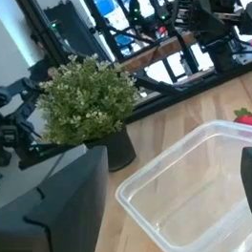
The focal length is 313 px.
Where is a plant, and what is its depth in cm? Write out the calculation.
Pixel: (89, 98)
Endpoints: (38, 100), (137, 100)
Size in the image = 137 - 38 = 99 px
Physical size: about 16.4 cm
Depth = focal length * physical size / size in the image = 313 * 16.4 / 99 = 51.9 cm
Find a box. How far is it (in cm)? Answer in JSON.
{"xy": [207, 188], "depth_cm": 41.0}
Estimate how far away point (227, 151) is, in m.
0.430
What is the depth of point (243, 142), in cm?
38.3
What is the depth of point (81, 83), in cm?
51.2
